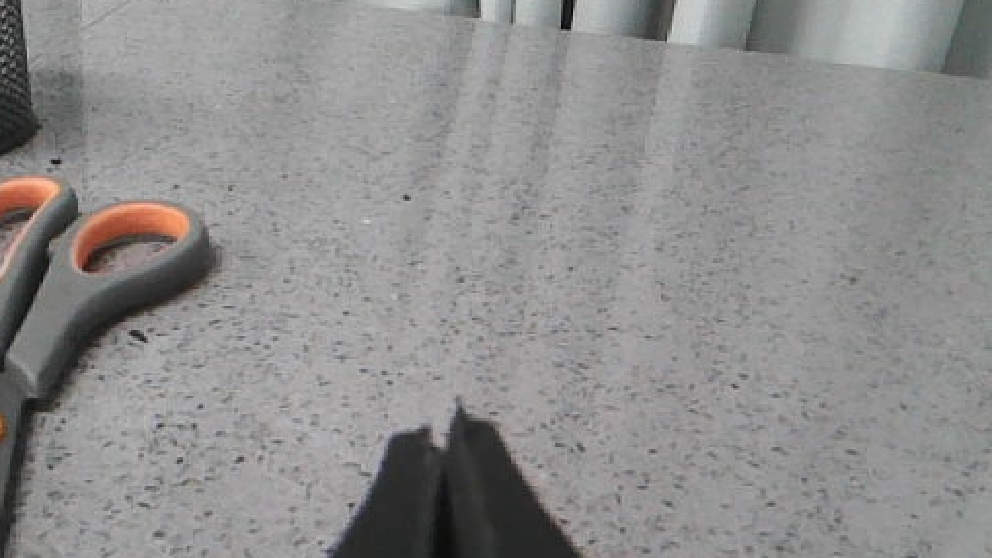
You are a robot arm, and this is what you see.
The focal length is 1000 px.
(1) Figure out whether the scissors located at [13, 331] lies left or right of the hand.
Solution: Left!
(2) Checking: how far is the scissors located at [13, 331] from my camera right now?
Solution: Approximately 0.254 m.
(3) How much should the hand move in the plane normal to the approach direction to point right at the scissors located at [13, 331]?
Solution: 0.108 m left, then 0.042 m down.
